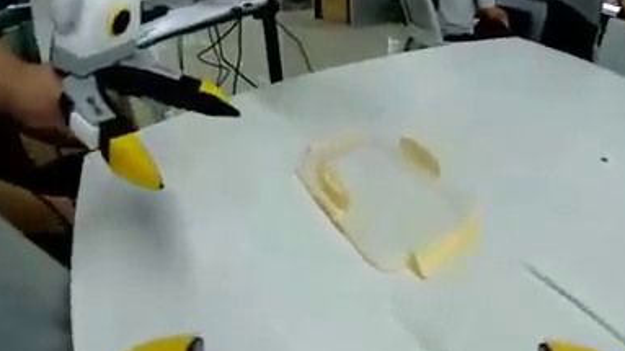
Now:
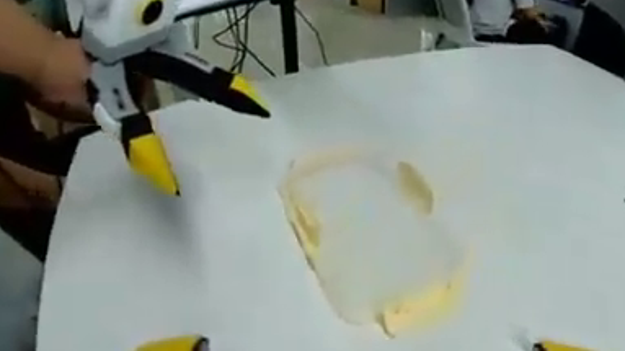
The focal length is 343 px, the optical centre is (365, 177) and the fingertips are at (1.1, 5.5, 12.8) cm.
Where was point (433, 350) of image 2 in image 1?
[461, 285]
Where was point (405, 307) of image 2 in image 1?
[431, 254]
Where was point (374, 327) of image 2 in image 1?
[406, 272]
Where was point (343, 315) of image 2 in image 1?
[376, 266]
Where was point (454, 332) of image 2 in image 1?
[476, 269]
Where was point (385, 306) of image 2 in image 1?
[415, 254]
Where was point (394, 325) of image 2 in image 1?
[426, 268]
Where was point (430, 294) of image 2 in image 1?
[448, 242]
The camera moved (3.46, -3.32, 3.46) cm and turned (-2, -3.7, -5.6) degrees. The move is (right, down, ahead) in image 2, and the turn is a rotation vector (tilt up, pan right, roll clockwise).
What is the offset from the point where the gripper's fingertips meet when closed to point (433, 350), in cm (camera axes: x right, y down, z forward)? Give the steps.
Same point in image 1: (461, 285)
Lens distortion: too large to triangulate
Depth by eye ≈ 19.6 cm
Right of the camera ≈ 4.3 cm
Down from the camera ≈ 11.0 cm
From the fingertips = (right, down, depth) - fingertips = (4.3, 11.0, 19.6) - (1.1, 5.5, 12.8) = (3.2, 5.5, 6.8) cm
Between the fingers? no
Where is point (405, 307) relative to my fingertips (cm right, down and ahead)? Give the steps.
Same point in image 1: (431, 254)
Lens distortion: too large to triangulate
Depth by eye ≈ 20.8 cm
Right of the camera ≈ 2.6 cm
Down from the camera ≈ 8.3 cm
From the fingertips = (right, down, depth) - fingertips = (2.6, 8.3, 20.8) - (1.1, 5.5, 12.8) = (1.5, 2.8, 8.0) cm
Between the fingers? no
